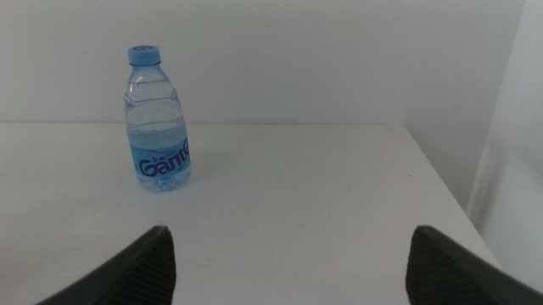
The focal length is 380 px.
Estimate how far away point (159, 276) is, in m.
0.105
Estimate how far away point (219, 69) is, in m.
0.603
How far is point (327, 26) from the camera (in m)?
0.567
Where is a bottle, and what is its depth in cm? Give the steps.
Pixel: (155, 121)
Endpoints: (139, 45), (168, 190)
Apparent size = sqrt((168 - 139)^2 + (190 - 45)^2) = 148 px
Actual size: about 16.7 cm
Distance = focal length * actual size / apparent size = 380 * 16.7 / 148 = 42.9 cm
